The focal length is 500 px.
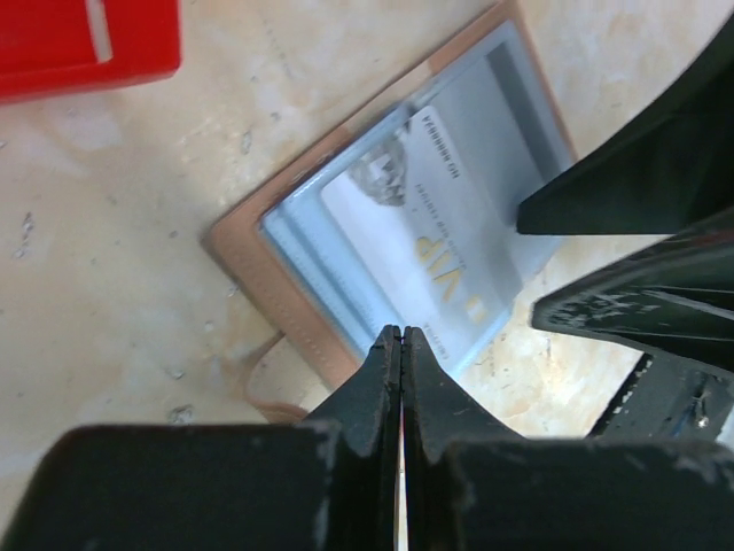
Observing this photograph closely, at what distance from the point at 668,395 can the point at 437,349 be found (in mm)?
203

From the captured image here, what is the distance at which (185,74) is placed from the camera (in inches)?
5.61

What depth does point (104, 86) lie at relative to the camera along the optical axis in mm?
108

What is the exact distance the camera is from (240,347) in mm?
158

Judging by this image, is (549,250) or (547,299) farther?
(549,250)

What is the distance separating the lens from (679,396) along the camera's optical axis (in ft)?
1.017

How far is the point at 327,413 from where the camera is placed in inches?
3.34

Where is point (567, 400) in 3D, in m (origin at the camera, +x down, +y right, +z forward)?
(0.065, 0.105, 0.252)

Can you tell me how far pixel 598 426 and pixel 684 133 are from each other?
174mm

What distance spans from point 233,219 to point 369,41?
3.12 inches

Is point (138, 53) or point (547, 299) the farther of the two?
point (547, 299)

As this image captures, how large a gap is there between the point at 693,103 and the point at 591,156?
3.6 cm

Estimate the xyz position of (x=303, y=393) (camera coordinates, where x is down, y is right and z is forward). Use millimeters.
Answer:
(40, -21, 171)

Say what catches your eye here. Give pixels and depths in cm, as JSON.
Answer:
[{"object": "VIP card", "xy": [424, 230], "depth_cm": 18.7}]

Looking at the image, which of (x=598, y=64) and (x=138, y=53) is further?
(x=598, y=64)

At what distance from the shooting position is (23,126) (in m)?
0.125

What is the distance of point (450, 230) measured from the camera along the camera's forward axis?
19.3 cm

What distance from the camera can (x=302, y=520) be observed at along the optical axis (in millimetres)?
31
